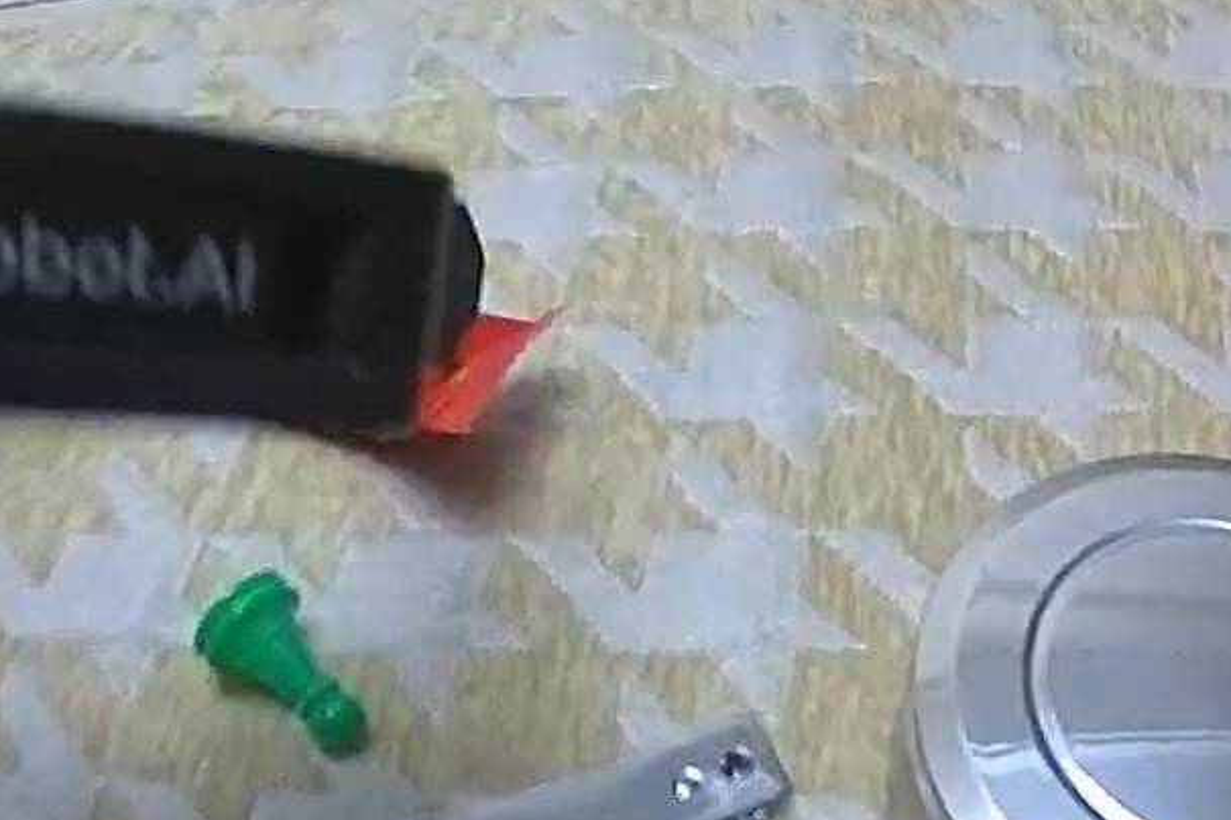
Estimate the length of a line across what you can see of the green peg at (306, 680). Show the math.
Actual size ≈ 2.7 cm
Edge pixels: (222, 596), (366, 740)
Size in pixels = sqrt((366 - 222)^2 + (740 - 596)^2) = 204 px
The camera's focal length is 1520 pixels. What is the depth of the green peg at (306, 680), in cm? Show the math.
Depth = focal length * actual size / size in pixels = 1520 * 2.7 / 204 = 20.1 cm
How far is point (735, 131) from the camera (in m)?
0.274
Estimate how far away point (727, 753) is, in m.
0.189
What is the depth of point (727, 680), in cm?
20.1
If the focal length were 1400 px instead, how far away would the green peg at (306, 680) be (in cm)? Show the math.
Depth = focal length * actual size / size in pixels = 1400 * 2.7 / 204 = 18.5 cm
